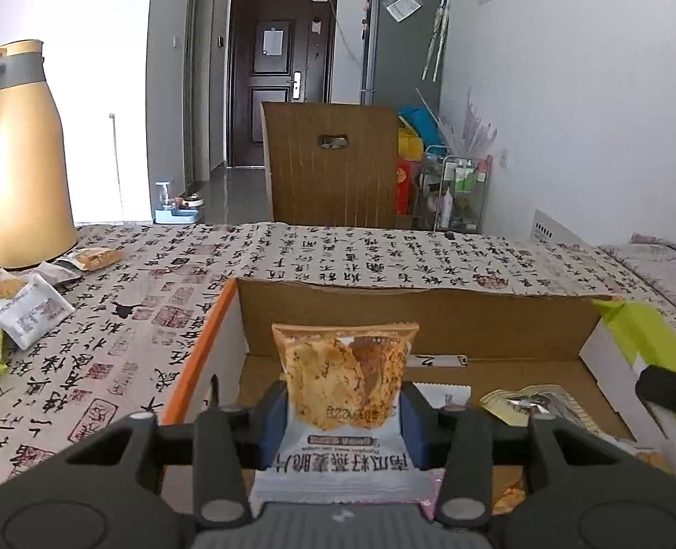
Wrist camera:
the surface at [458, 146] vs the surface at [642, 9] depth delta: 1.637 metres
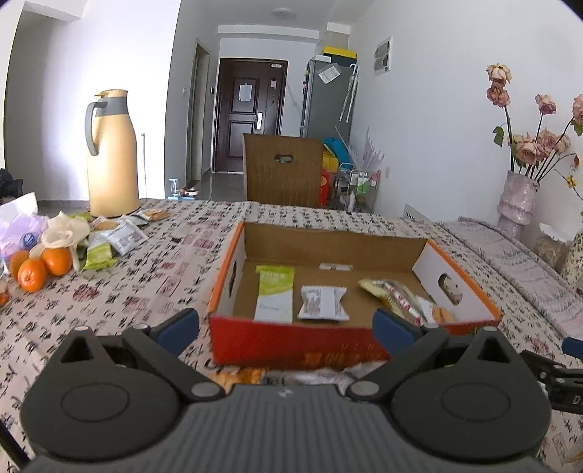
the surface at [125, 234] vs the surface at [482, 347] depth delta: 0.362 metres
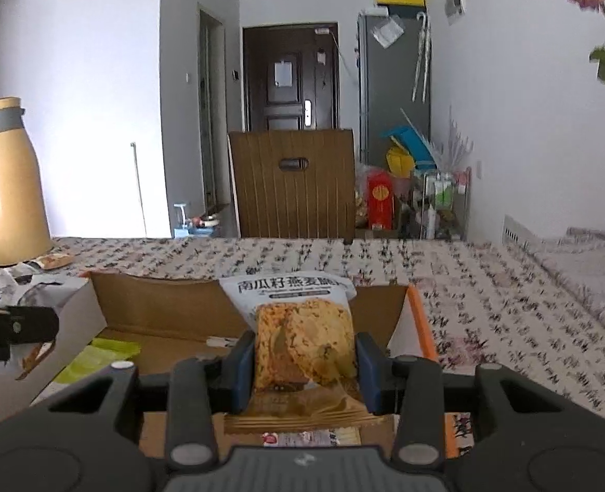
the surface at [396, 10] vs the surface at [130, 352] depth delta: 2.285 metres
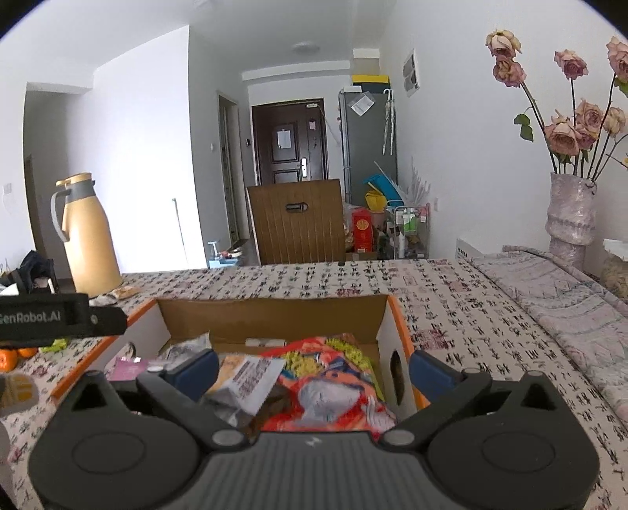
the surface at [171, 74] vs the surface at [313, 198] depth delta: 0.856 metres
